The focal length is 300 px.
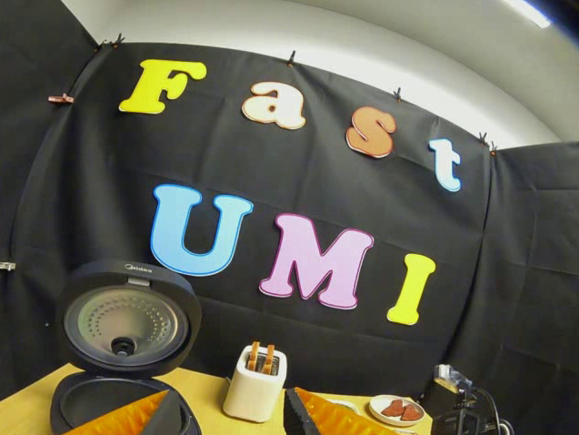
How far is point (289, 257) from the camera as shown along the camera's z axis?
0.966 m

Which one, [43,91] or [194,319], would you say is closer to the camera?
[194,319]

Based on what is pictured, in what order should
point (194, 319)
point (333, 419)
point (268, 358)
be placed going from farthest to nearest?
point (268, 358) > point (194, 319) > point (333, 419)

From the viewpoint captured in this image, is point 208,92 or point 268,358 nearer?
point 268,358

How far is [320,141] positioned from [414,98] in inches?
24.54

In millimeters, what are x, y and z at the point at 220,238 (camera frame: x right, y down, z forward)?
(-222, 76, 932)

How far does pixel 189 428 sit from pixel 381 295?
0.854 metres

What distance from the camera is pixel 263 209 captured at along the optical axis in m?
0.977

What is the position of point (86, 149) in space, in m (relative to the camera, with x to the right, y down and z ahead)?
(-0.706, -0.312, 0.858)

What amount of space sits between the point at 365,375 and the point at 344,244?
580 mm

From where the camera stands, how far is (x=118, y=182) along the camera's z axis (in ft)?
2.939

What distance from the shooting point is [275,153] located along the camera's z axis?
1020 mm

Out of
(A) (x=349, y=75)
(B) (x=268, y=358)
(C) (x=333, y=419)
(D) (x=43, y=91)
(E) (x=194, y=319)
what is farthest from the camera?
(A) (x=349, y=75)

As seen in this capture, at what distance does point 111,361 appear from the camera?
37.7cm

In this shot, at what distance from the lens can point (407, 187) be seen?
1096 millimetres

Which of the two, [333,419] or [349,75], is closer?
[333,419]

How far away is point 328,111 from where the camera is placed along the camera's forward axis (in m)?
1.084

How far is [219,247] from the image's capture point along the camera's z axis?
3.041ft

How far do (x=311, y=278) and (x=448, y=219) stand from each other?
657mm

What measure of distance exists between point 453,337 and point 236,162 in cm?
120.7

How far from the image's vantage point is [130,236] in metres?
0.878

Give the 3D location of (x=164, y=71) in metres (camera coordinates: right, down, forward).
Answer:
(-0.462, -0.701, 0.990)

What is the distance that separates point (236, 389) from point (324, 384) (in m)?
0.500
